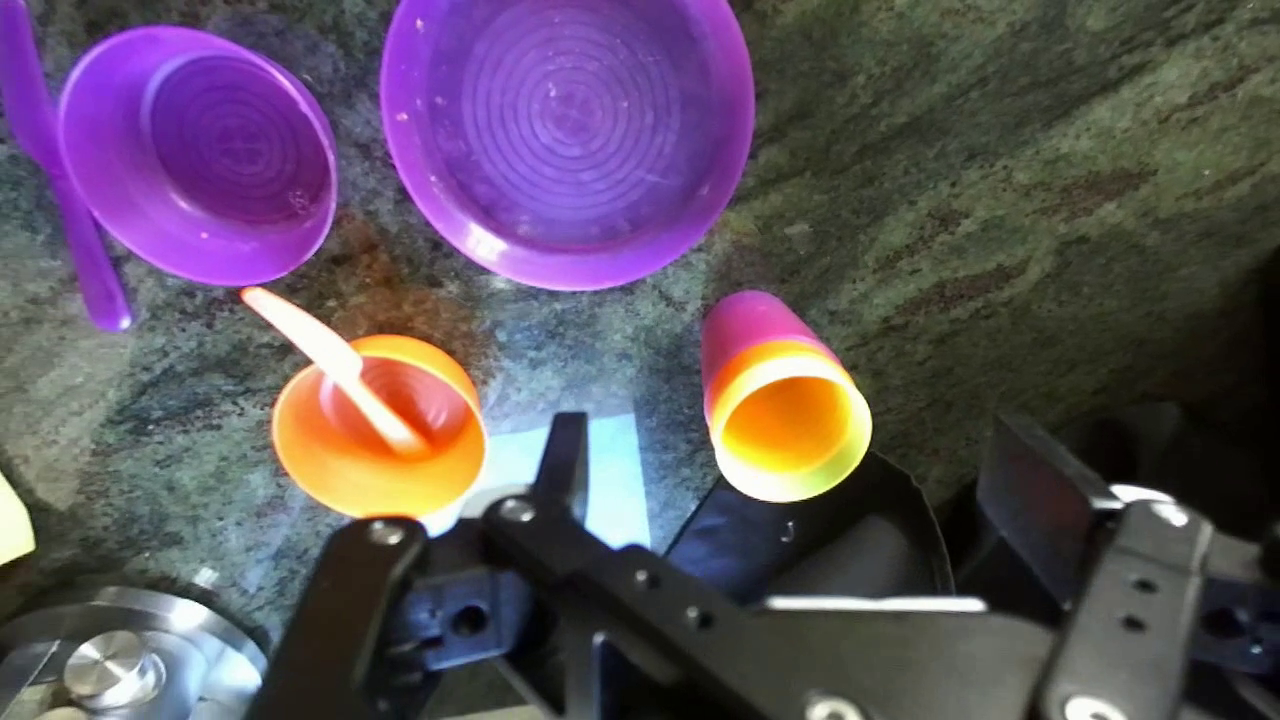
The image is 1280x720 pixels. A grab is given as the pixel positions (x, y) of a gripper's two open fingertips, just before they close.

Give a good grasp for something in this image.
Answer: [[697, 438], [861, 373]]

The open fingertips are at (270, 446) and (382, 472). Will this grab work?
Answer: No

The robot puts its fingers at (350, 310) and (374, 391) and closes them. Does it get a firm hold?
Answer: No

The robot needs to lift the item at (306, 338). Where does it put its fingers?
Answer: [[268, 375], [410, 391]]

